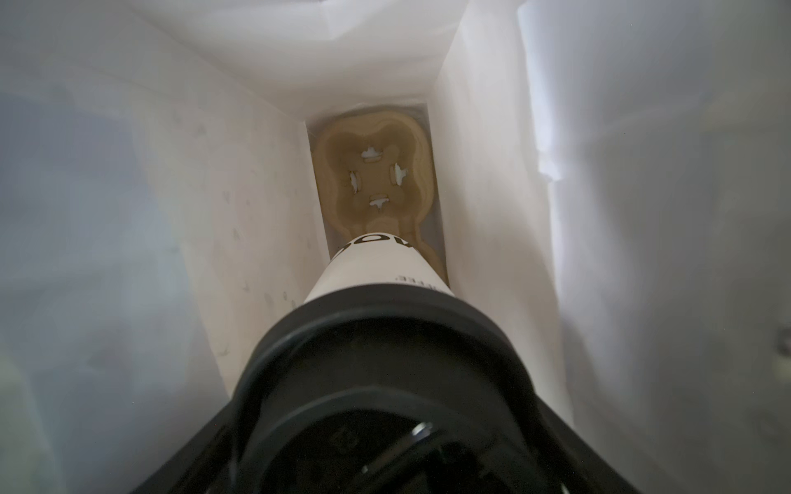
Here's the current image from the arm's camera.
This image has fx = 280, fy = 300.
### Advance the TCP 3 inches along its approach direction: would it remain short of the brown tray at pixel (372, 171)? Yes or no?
yes

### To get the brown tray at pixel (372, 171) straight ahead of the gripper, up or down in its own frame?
up

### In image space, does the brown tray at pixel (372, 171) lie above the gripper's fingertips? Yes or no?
yes

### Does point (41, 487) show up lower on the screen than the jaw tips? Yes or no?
yes

